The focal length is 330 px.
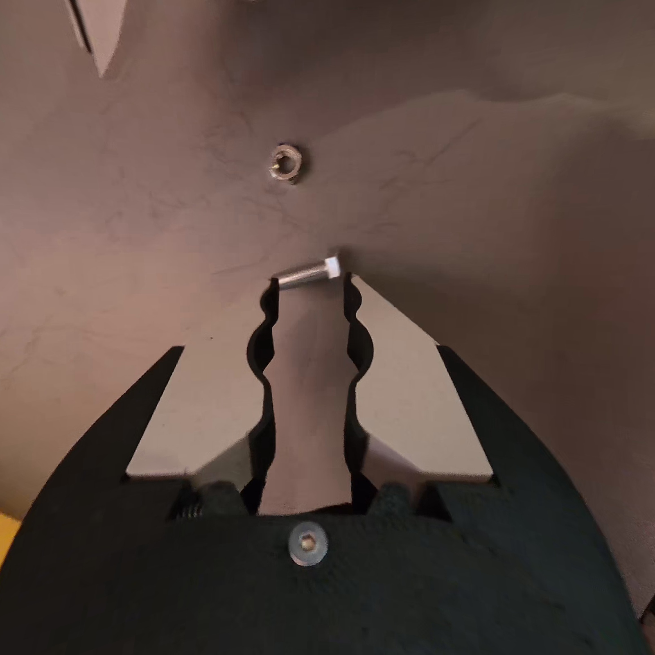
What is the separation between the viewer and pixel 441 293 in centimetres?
17.1

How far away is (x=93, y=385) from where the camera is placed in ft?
0.65

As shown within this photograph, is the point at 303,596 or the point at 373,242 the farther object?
the point at 373,242

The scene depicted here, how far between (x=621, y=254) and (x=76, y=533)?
21.9 centimetres

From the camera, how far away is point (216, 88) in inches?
6.26

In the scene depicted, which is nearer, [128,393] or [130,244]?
[128,393]

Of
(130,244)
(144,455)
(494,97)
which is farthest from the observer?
(130,244)

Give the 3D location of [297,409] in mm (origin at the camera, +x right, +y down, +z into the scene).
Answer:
(-18, 46, 190)

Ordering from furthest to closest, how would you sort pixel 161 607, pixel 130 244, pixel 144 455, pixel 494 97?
pixel 130 244, pixel 494 97, pixel 144 455, pixel 161 607

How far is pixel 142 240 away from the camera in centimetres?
17.8

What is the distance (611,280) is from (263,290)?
0.538 ft

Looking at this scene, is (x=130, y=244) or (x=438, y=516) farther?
(x=130, y=244)

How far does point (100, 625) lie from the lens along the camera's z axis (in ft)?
0.14

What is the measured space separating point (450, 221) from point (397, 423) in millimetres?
124

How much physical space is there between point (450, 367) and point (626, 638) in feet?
0.17

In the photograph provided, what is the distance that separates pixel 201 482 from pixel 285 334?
0.12 m

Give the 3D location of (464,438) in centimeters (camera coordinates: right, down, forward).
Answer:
(2.8, 2.3, 7.1)

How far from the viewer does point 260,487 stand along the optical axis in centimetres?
20.0

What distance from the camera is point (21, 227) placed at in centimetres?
18.2

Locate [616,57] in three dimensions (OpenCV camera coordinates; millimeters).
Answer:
(125, -117, 144)

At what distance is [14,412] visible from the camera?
206mm

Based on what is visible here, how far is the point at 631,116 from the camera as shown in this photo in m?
0.15
